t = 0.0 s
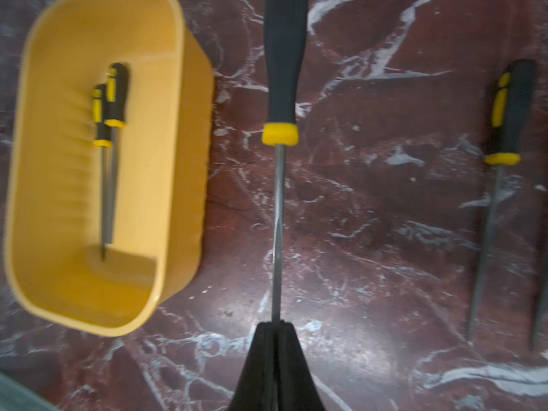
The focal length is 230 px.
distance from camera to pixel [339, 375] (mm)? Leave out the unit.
184
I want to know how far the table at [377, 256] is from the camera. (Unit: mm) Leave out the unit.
179
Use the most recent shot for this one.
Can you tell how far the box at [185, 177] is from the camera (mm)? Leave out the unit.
173
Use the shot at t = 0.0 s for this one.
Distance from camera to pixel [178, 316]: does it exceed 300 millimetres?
No.
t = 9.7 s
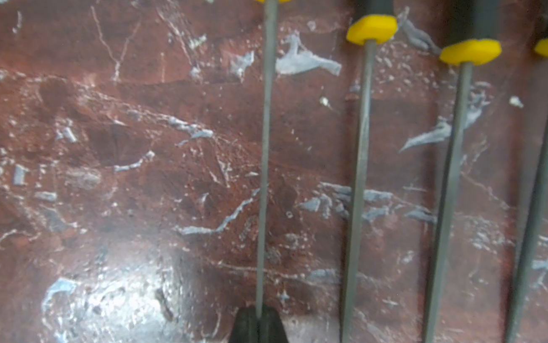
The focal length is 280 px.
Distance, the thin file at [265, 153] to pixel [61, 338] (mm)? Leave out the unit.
105
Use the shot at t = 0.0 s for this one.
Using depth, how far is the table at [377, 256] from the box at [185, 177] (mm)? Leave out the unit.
157
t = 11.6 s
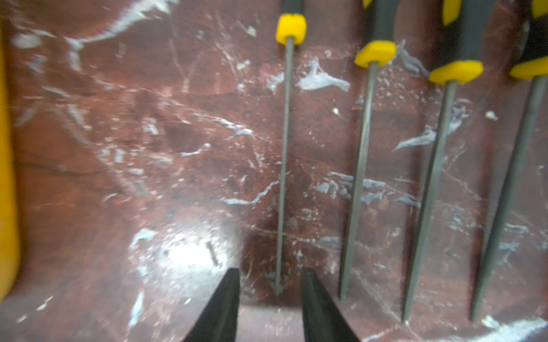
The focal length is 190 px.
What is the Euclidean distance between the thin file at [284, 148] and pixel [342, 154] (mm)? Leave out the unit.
30
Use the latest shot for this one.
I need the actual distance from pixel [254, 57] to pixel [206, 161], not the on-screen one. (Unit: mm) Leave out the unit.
56
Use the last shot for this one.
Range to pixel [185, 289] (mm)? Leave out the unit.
108
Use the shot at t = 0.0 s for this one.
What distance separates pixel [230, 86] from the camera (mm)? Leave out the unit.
217
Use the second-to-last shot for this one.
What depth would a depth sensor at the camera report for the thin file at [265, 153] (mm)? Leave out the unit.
102
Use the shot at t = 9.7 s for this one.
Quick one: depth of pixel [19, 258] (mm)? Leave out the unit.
103
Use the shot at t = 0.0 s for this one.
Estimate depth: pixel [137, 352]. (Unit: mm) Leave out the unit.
237
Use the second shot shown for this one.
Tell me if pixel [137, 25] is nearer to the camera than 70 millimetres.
No.
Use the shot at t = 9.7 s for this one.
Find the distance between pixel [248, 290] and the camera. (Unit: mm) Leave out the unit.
113
